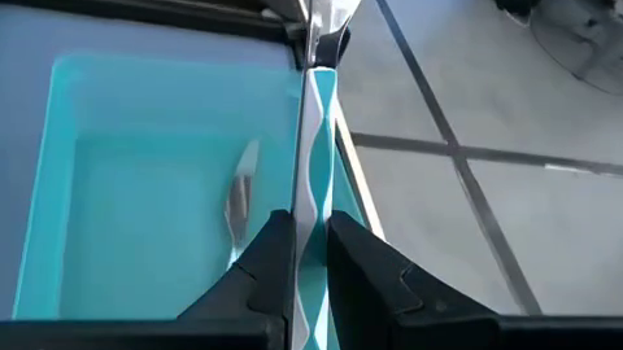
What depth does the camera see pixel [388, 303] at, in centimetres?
6.7 centimetres.
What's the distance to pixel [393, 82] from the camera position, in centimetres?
198.2 centimetres.
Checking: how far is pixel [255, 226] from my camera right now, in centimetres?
31.2 centimetres.
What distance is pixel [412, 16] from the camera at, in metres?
2.460 metres.
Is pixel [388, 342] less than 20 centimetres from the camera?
Yes.
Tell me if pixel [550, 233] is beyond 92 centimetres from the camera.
Yes.
